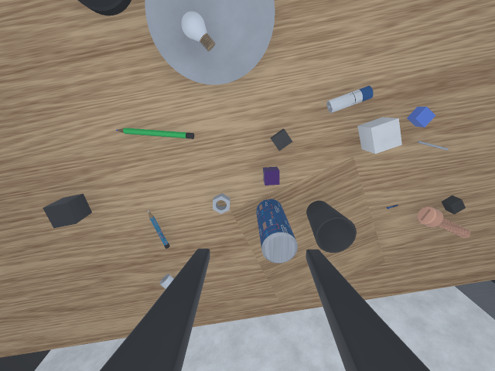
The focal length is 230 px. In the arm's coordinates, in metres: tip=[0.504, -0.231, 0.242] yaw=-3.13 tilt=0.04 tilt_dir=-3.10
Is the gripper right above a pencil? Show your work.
Pencil: pixel (157, 133)
Where the gripper would land: (246, 152)
Gap right in the picture ≈ -0.154 m
Gap up in the picture ≈ 0.038 m
Picture right, in the arm's axes = (cos(yaw), sin(yaw)) = (cos(-3.13), sin(-3.13)) = (-1.000, -0.012)
Picture up, in the arm's axes = (-sin(yaw), cos(yaw)) = (0.012, -1.000)
Move = gap right × picture right + gap up × picture up = -0.154 × (-1.000, -0.012) + 0.038 × (0.012, -1.000) = (0.154, -0.036) m
Target = tip + move = (0.504, -0.231) + (0.154, -0.036) = (0.658, -0.267) m
Distance to move = √(0.154² + (-0.036)²) = 0.158 m
Lined up (within 0.02 m)? 0.158 ≥ 0.02, so no
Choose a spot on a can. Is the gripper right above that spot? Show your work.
Can: pixel (275, 232)
Where the gripper would land: (246, 152)
Gap right in the picture ≈ 0.039 m
Gap up in the picture ≈ -0.090 m
Picture right, in the arm's axes = (cos(yaw), sin(yaw)) = (cos(-3.13), sin(-3.13)) = (-1.000, -0.012)
Picture up, in the arm's axes = (-sin(yaw), cos(yaw)) = (0.012, -1.000)
Move = gap right × picture right + gap up × picture up = 0.039 × (-1.000, -0.012) + (-0.090) × (0.012, -1.000) = (-0.040, 0.090) m
Target = tip + move = (0.504, -0.231) + (-0.040, 0.090) = (0.464, -0.141) m
Distance to move = √((-0.040)² + 0.090²) = 0.098 m
Lined up (within 0.02 m)? 0.098 ≥ 0.02, so no
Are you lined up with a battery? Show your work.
Battery: pixel (349, 99)
Where the gripper would land: (246, 152)
Gap right in the picture ≈ 0.170 m
Gap up in the picture ≈ 0.091 m
Picture right, in the arm's axes = (cos(yaw), sin(yaw)) = (cos(-3.13), sin(-3.13)) = (-1.000, -0.012)
Picture up, in the arm's axes = (-sin(yaw), cos(yaw)) = (0.012, -1.000)
Move = gap right × picture right + gap up × picture up = 0.170 × (-1.000, -0.012) + 0.091 × (0.012, -1.000) = (-0.169, -0.093) m
Target = tip + move = (0.504, -0.231) + (-0.169, -0.093) = (0.335, -0.324) m
Distance to move = √((-0.169)² + (-0.093)²) = 0.193 m
Lined up (within 0.02 m)? 0.193 ≥ 0.02, so no
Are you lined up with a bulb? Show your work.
Bulb: pixel (196, 29)
Where the gripper would land: (246, 152)
Gap right in the picture ≈ -0.070 m
Gap up in the picture ≈ 0.185 m
Picture right, in the arm's axes = (cos(yaw), sin(yaw)) = (cos(-3.13), sin(-3.13)) = (-1.000, -0.012)
Picture up, in the arm's axes = (-sin(yaw), cos(yaw)) = (0.012, -1.000)
Move = gap right × picture right + gap up × picture up = -0.070 × (-1.000, -0.012) + 0.185 × (0.012, -1.000) = (0.072, -0.184) m
Target = tip + move = (0.504, -0.231) + (0.072, -0.184) = (0.576, -0.415) m
Distance to move = √(0.072² + (-0.184)²) = 0.198 m
Lined up (within 0.02 m)? 0.198 ≥ 0.02, so no
